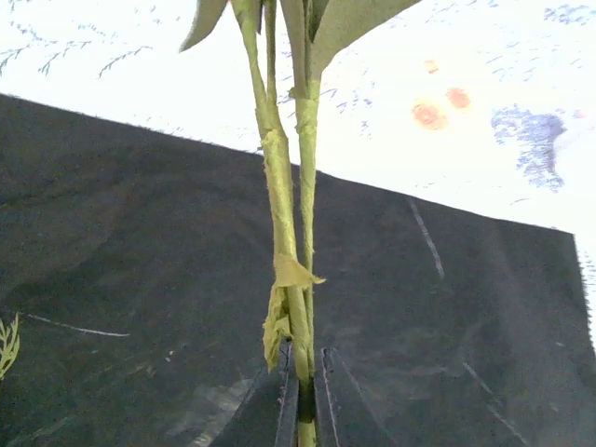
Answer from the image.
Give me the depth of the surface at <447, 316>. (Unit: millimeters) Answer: approx. 250 millimeters
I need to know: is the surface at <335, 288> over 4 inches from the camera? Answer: yes
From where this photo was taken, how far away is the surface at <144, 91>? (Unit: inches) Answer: approx. 9.7 inches
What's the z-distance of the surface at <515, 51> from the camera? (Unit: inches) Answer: approx. 15.0 inches
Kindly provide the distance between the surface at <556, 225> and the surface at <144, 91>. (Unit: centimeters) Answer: approx. 31.4 centimeters
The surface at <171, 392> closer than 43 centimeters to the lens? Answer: yes
